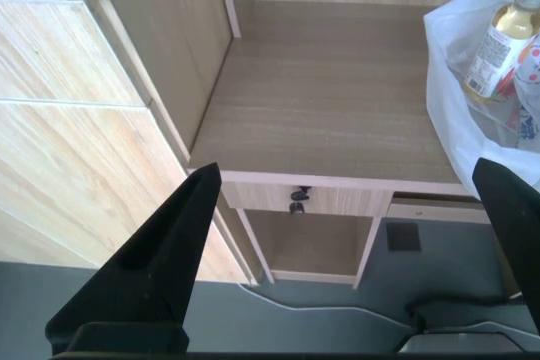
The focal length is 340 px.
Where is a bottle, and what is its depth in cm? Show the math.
Location: (518, 21)
Edge pixels: (485, 35), (524, 58)
Span in the image = √((524 - 485)² + (58 - 35)²) = 45 px
True span ≈ 6.6 cm
Depth = focal length × true span / span in the image = 340 × 6.6 / 45 = 49.9 cm
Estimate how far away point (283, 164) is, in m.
0.492
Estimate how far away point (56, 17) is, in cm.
31.3
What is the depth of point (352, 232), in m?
1.073
